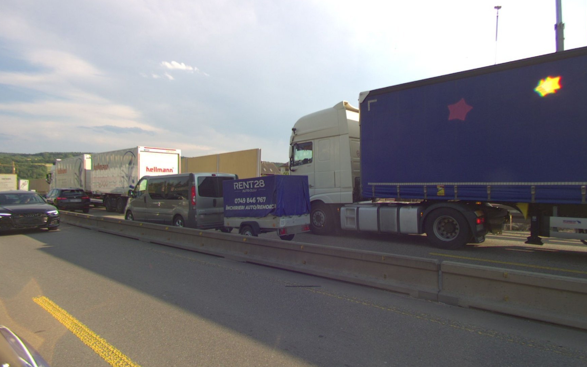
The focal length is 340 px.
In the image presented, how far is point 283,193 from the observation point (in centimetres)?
767

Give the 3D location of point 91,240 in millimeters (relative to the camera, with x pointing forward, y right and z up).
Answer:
(9983, -5931, -1632)

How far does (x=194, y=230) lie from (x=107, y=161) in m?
16.7

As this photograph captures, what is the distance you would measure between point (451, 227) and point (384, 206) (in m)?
1.75

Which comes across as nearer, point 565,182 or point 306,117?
point 565,182

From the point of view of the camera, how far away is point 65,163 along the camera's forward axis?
89.9 feet

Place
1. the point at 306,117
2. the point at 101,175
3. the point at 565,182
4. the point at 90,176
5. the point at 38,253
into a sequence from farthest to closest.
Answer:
the point at 90,176, the point at 101,175, the point at 306,117, the point at 38,253, the point at 565,182

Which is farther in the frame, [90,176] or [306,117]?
[90,176]

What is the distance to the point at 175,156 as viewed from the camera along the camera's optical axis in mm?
19883

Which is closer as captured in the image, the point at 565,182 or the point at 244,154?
the point at 565,182

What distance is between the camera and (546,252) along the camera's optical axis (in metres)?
6.90

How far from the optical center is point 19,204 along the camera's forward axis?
12.9m

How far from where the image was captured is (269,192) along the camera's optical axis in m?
7.99

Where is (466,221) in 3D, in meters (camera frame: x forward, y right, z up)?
(7.82, 4.03, -0.86)

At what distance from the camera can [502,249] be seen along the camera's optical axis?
7341 millimetres

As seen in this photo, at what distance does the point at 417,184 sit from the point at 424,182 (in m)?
0.18

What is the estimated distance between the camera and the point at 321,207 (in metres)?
7.92

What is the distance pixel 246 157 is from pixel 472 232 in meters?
19.7

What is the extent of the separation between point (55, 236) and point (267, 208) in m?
7.74

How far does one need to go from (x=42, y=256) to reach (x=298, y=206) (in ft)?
19.2

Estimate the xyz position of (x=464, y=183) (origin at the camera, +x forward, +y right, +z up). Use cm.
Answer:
(759, 385, 0)

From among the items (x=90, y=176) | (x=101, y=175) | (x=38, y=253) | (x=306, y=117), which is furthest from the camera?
(x=90, y=176)

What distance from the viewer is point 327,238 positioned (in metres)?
9.61
